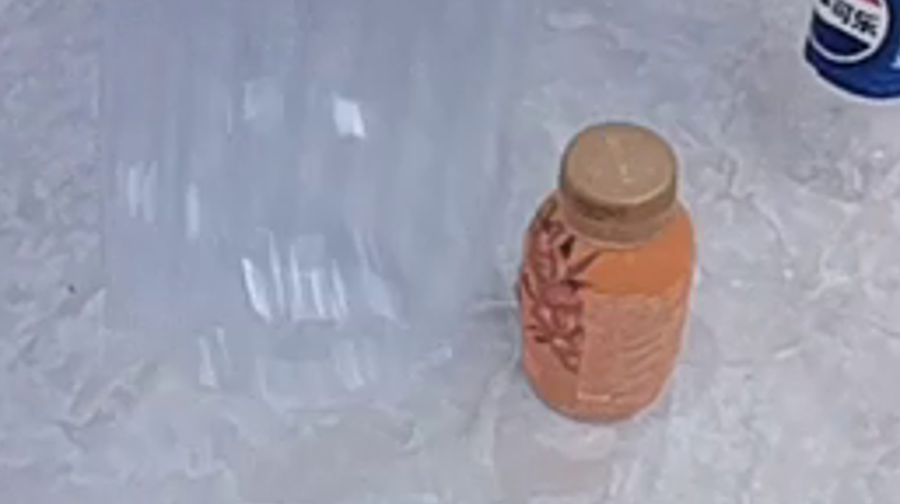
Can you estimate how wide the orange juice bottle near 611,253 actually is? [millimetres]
61 millimetres.
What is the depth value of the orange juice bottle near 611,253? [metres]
0.41 metres.
